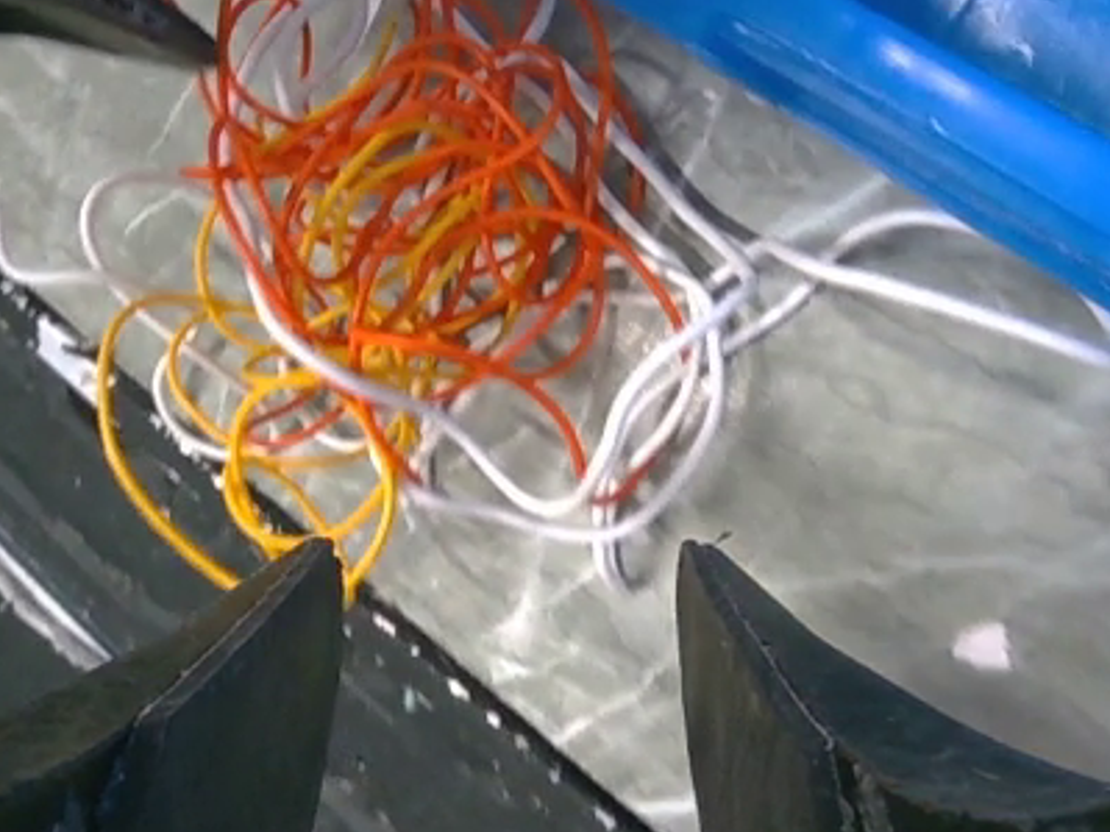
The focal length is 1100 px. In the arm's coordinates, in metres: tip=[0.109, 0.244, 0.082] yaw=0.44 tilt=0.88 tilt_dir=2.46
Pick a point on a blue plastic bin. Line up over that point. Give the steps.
Blue plastic bin: pixel (1103, 4)
Spot straight below the gripper: (697, 491)
Error right in the picture ≈ 0.067 m
Error up in the picture ≈ 0.082 m
Picture right, in the arm's axes = (cos(yaw), sin(yaw)) = (cos(0.44), sin(0.44)) = (0.905, 0.426)
Picture up, in the arm's axes = (-sin(yaw), cos(yaw)) = (-0.426, 0.905)
Move = error right × picture right + error up × picture up = 0.067 × (0.905, 0.426) + 0.082 × (-0.426, 0.905) = (0.026, 0.103) m
Goal = tip + move = (0.109, 0.244) + (0.026, 0.103) = (0.135, 0.347) m
Distance to move = √(0.026² + 0.103²) = 0.106 m
Lined up already (within 0.02 m)? 0.106 ≥ 0.02, so no
